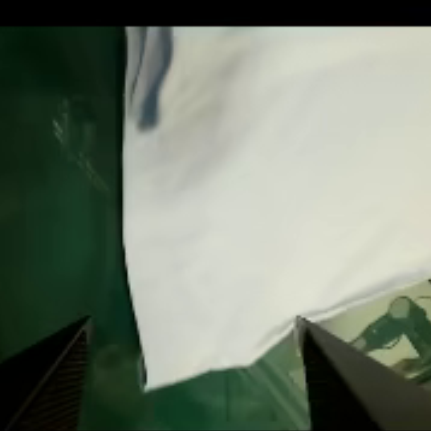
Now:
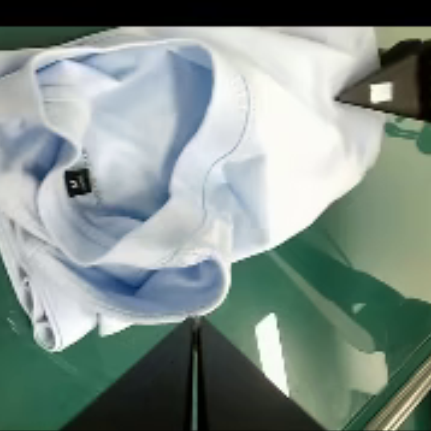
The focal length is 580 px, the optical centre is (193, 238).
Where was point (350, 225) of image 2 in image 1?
out of view
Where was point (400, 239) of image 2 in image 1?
out of view
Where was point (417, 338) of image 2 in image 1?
out of view
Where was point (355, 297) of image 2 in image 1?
out of view
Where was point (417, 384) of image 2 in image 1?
out of view
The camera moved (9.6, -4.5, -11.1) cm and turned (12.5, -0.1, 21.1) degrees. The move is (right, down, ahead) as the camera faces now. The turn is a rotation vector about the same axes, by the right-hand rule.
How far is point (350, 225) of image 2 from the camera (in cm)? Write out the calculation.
Match in image 1: out of view, so can't triangulate
Depth by eye ≈ 53.1 cm
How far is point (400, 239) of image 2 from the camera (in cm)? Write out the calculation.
Match in image 1: out of view, so can't triangulate
Depth by eye ≈ 59.3 cm
